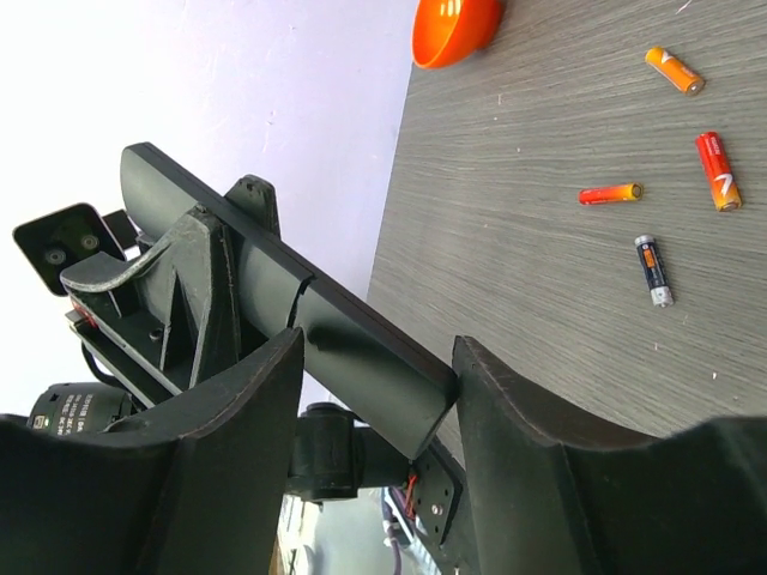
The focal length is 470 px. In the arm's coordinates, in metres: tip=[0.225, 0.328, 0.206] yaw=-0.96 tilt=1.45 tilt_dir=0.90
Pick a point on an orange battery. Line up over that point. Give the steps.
Orange battery: pixel (659, 59)
Spot straight below the gripper: (376, 343)
Gap right in the image ≈ 0.010 m
Gap up in the image ≈ 0.186 m
Image right, in the arm's axes = (cos(yaw), sin(yaw)) = (cos(-0.96), sin(-0.96)) = (0.574, -0.819)
Image up, in the arm's axes = (-sin(yaw), cos(yaw)) = (0.819, 0.574)
Move = gap right × image right + gap up × image up = 0.010 × (0.574, -0.819) + 0.186 × (0.819, 0.574) = (0.158, 0.099) m
New position = tip + move = (0.225, 0.328) + (0.158, 0.099) = (0.383, 0.427) m
Distance to move = √(0.158² + 0.099²) = 0.186 m
Lined up before the move (within 0.02 m)? 0.186 ≥ 0.02, so no
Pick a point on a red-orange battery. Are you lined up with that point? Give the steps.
Red-orange battery: pixel (725, 194)
Spot straight below the gripper: (376, 343)
Gap right in the image ≈ 0.019 m
Gap up in the image ≈ 0.089 m
Image right, in the arm's axes = (cos(yaw), sin(yaw)) = (cos(-0.96), sin(-0.96)) = (0.574, -0.819)
Image up, in the arm's axes = (-sin(yaw), cos(yaw)) = (0.819, 0.574)
Move = gap right × image right + gap up × image up = 0.019 × (0.574, -0.819) + 0.089 × (0.819, 0.574) = (0.084, 0.036) m
New position = tip + move = (0.225, 0.328) + (0.084, 0.036) = (0.309, 0.364) m
Distance to move = √(0.084² + 0.036²) = 0.091 m
Lined up (within 0.02 m)? 0.091 ≥ 0.02, so no
